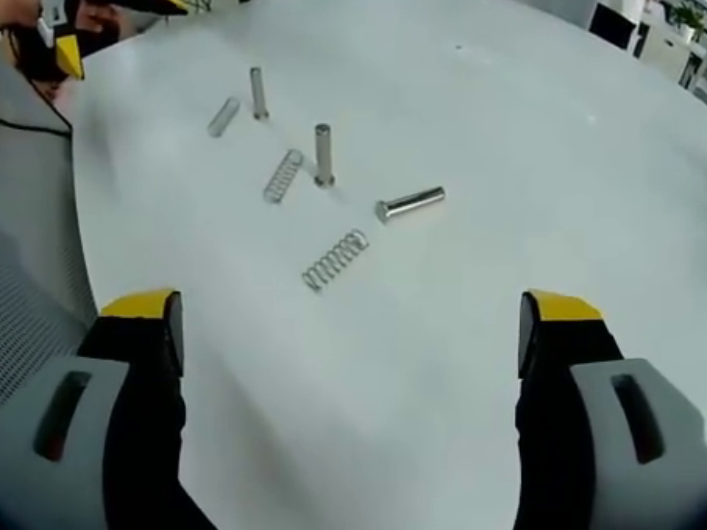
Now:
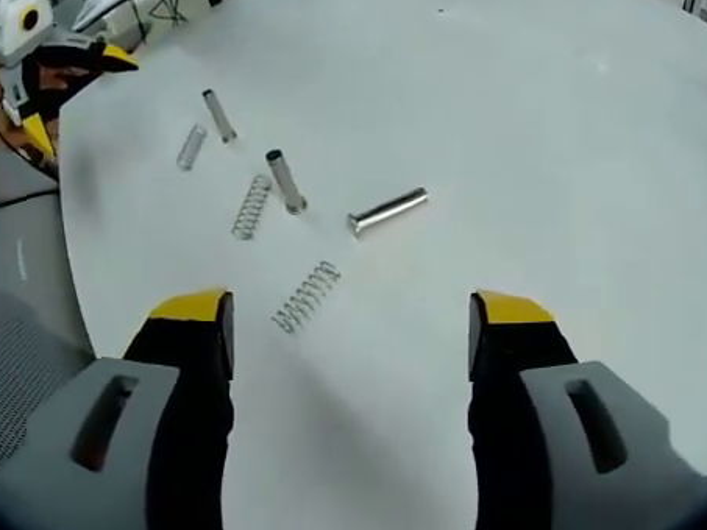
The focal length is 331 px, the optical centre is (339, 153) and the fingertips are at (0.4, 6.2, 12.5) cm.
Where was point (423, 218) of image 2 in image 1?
[439, 214]
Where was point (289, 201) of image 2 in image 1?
[320, 176]
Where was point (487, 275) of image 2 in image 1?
[501, 272]
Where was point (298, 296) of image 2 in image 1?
[329, 258]
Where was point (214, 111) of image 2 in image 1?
[255, 87]
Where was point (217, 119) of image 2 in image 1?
[256, 95]
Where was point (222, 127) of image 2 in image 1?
[258, 103]
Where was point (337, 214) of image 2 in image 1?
[364, 196]
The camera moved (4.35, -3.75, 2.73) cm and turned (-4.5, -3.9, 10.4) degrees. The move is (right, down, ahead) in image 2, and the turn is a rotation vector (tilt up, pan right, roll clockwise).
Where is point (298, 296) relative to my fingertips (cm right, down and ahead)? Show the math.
Same point in image 1: (329, 258)
Lens distortion: small
With the camera's turn undone = (329, 258) rotated by (4.5, 3.9, -10.4) degrees = (368, 228)
Parallax in x = 368 − 298 = 70 px
Pixels from centre = 368 − 339 = 29 px
Depth = (focal length × move right − pixels from centre × move ahead) / parallax = (331 × 4.35 − 29 × 2.73) / 70 = (1439.85 − 79.17) / 70 = 1360.68 / 70 = 19.4 cm
Right of the camera ≈ -2.6 cm
Down from the camera ≈ 9.1 cm
From the fingertips = (right, down, depth) − fingertips = (-2.6, 9.1, 19.4) − (0.4, 6.2, 12.5) = (-3.0, 2.9, 6.9) cm
Is that point where the fingertips would close? no
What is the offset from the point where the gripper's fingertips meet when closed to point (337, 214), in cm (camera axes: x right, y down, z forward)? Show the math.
Same point in image 1: (364, 196)
Lens distortion: small
With the camera's turn undone = (364, 196) rotated by (4.5, 3.9, -10.4) degrees = (391, 163)
Parallax in x = 391 − 337 = 54 px
Pixels from centre = 391 − 339 = 52 px
Depth = (focal length × move right − pixels from centre × move ahead) / parallax = (331 × 4.35 − 52 × 2.73) / 54 = (1439.85 − 141.96) / 54 = 1297.89 / 54 = 24.0 cm
Right of the camera = (x − centre x) × depth / focal length = (337 − 339) × 24.0 / 331 = -0.1 cm
Down from the camera = (y − centre y) × depth / focal length = (214 − 153) × 24.0 / 331 = 4.4 cm
From the fingertips = (right, down, depth) − fingertips = (-0.1, 4.4, 24.0) − (0.4, 6.2, 12.5) = (-0.5, -1.8, 11.5) cm
Is that point where the fingertips would close? no
